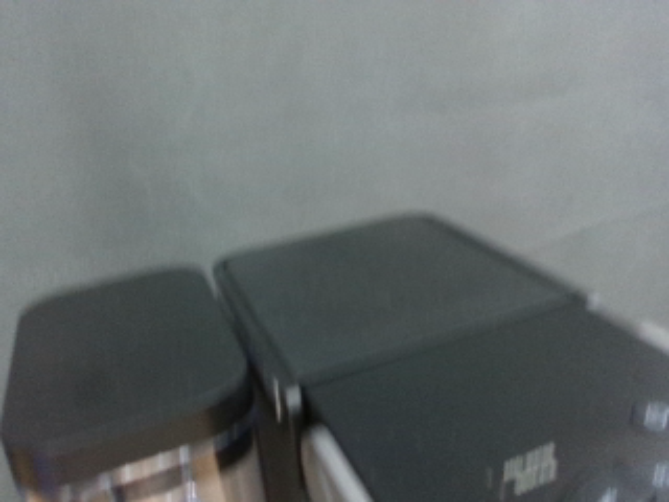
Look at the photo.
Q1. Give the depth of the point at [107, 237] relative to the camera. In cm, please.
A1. 41.9

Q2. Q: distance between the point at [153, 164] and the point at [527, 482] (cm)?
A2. 33.3

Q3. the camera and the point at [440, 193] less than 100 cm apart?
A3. Yes

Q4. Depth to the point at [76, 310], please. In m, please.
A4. 0.265

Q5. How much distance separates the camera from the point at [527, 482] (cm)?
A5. 15.3

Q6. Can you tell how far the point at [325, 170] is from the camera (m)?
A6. 0.478

